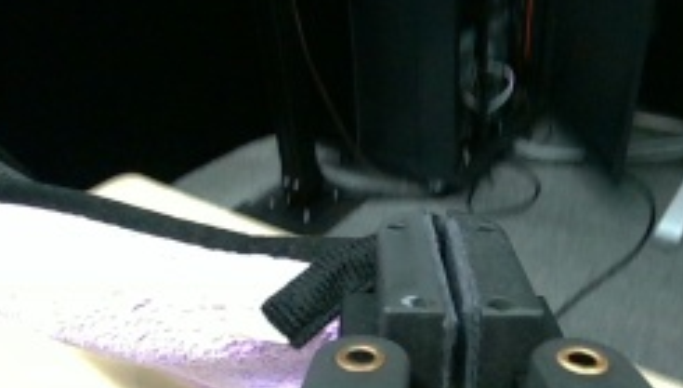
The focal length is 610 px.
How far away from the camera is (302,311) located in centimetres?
13.7

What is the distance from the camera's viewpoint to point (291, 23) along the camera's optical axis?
158.1 cm

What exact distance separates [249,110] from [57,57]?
684 mm

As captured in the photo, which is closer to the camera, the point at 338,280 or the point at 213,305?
the point at 338,280

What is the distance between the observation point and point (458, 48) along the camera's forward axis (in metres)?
1.64

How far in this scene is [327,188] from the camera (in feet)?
6.39

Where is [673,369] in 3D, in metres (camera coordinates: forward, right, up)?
(1.246, 0.713, -0.377)

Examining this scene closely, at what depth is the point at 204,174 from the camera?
2095 mm

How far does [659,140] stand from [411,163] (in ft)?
2.94

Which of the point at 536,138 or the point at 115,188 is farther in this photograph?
the point at 536,138

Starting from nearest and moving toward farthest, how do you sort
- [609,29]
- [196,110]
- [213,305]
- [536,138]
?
[213,305]
[609,29]
[196,110]
[536,138]

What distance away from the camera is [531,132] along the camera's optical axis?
2.13 m

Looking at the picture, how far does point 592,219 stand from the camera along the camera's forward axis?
173.1 cm

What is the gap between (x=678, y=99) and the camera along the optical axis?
2.14m

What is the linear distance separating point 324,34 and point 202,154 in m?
0.59

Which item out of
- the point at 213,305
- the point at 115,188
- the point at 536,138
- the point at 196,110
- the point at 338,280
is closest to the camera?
the point at 338,280

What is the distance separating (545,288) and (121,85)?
4.180ft

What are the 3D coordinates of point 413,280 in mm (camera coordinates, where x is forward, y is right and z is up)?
(83, 10, -12)

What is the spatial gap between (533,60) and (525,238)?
0.66m

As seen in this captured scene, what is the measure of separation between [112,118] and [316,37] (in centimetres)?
61.4

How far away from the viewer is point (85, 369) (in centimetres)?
49.4

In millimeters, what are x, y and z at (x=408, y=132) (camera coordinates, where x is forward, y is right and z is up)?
(1832, 205, 184)
